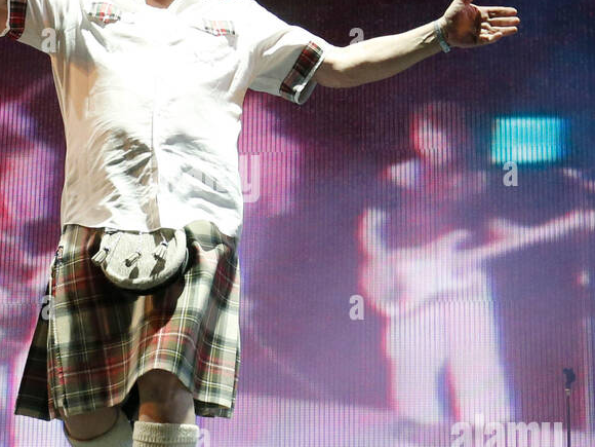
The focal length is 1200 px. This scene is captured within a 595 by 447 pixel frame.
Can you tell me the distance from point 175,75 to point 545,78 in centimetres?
466

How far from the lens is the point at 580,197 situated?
7.12 m

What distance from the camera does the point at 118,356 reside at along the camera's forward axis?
9.16 ft

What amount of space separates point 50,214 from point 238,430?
67.7 inches

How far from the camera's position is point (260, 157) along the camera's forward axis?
726 cm

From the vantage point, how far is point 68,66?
119 inches

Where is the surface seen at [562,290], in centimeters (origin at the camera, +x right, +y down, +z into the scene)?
(151, 38, 703)

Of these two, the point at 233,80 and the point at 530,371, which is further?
the point at 530,371

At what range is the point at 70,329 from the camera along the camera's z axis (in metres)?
2.81

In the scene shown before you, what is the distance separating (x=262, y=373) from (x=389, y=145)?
5.06 ft

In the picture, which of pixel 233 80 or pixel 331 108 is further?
pixel 331 108

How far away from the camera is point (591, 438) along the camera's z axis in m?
6.87

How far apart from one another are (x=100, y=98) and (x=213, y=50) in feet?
1.04

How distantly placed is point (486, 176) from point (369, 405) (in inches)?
59.1

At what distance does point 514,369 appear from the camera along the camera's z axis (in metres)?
6.95

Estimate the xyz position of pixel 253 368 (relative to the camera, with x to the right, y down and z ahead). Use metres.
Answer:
(-0.26, 0.85, 7.06)

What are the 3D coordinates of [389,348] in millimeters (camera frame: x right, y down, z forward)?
(523, 718, 6960)

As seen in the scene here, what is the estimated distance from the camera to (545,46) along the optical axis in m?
7.29

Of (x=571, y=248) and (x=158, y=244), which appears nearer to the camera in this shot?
(x=158, y=244)

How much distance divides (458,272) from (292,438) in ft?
4.42

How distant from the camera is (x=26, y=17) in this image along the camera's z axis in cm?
292
